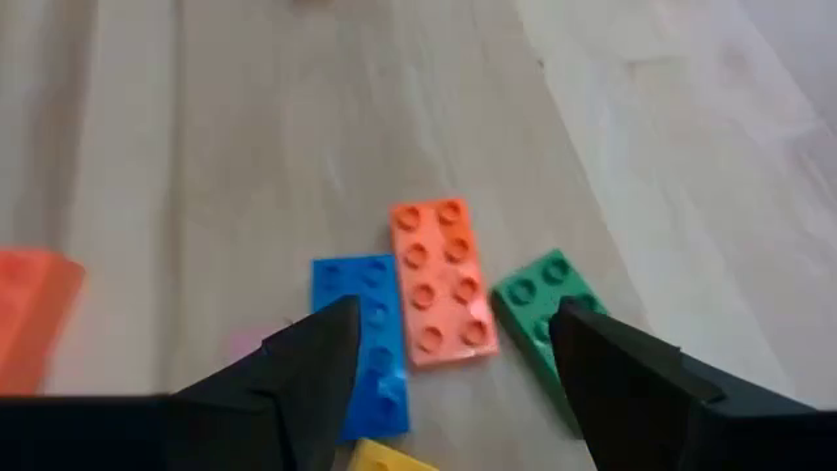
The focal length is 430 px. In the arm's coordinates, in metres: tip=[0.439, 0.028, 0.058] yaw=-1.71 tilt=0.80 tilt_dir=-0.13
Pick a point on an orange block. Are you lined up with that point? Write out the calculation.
Orange block: at (440, 280)
Spot straight below the gripper: (449, 346)
Error right in the image ≈ -0.003 m
Error up in the image ≈ 0.024 m
Image right, in the arm's axes = (cos(yaw), sin(yaw)) = (cos(-1.71), sin(-1.71)) = (-0.139, -0.990)
Image up, in the arm's axes = (-sin(yaw), cos(yaw)) = (0.990, -0.139)
Move = error right × image right + error up × image up = -0.003 × (-0.139, -0.990) + 0.024 × (0.990, -0.139) = (0.024, 0.000) m
New position = tip + move = (0.439, 0.028) + (0.024, 0.000) = (0.463, 0.028) m
Length of the move = √(0.024² + 0.000²) = 0.024 m
Lined up (within 0.02 m)? 0.024 ≥ 0.02, so no
